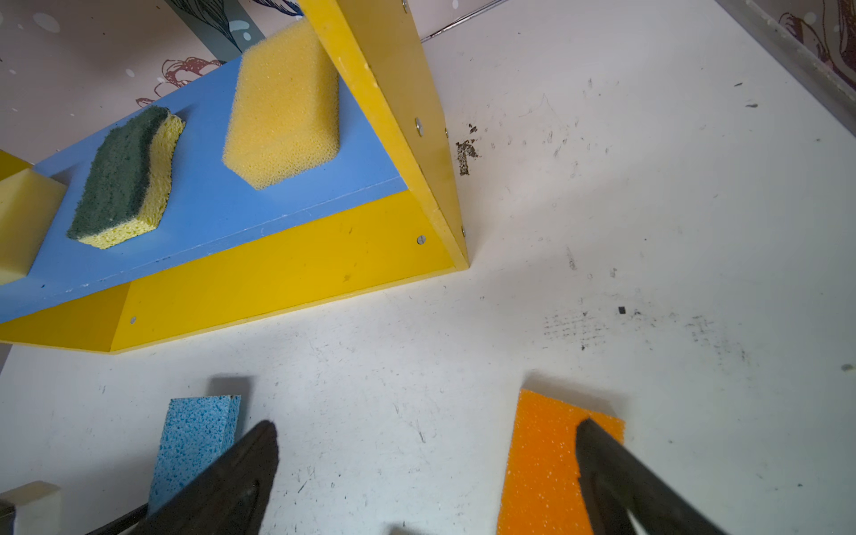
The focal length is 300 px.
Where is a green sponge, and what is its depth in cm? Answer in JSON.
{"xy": [129, 183], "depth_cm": 22.6}
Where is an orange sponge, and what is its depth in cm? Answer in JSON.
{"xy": [542, 506], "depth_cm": 19.7}
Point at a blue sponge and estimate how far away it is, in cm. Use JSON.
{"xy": [200, 424], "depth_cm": 29.5}
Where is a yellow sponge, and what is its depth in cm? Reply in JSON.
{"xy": [283, 123], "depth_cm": 18.0}
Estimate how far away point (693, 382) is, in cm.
21.0
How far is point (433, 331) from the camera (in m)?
0.284
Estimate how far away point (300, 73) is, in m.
0.194
